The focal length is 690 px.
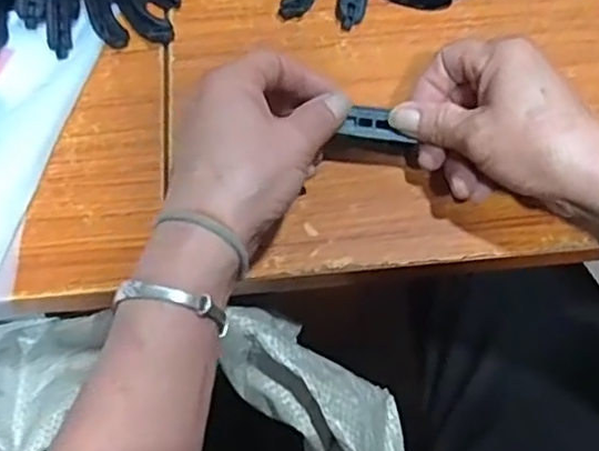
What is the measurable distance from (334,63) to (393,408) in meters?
0.233

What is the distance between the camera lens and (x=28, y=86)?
0.446 meters

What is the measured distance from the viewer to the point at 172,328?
0.295m

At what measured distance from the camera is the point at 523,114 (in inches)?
12.96

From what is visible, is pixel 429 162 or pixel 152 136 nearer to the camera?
pixel 429 162

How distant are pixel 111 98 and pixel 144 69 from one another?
0.095ft

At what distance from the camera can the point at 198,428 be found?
0.308 metres

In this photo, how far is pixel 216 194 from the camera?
0.311 m

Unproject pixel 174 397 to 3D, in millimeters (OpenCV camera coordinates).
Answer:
(-52, 72, 298)

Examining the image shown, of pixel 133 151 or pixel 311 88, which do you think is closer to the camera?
pixel 311 88

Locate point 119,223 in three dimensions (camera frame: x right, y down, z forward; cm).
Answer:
(-10.6, -0.1, 41.6)

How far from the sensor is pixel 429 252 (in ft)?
1.296

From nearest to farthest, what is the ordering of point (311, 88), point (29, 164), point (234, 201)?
1. point (234, 201)
2. point (311, 88)
3. point (29, 164)

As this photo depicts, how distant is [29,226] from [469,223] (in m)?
0.259

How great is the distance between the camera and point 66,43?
44.6 centimetres

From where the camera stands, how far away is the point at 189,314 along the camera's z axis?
0.980ft

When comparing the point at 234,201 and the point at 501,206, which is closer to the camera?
the point at 234,201

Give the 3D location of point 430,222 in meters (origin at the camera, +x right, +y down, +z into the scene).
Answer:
(0.078, -0.002, 0.402)

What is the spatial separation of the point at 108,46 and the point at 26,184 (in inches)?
4.06

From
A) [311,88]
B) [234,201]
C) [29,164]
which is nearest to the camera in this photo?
[234,201]

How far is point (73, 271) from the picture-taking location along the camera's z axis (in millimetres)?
406

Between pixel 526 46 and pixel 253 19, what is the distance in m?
0.192

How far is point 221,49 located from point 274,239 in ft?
0.449
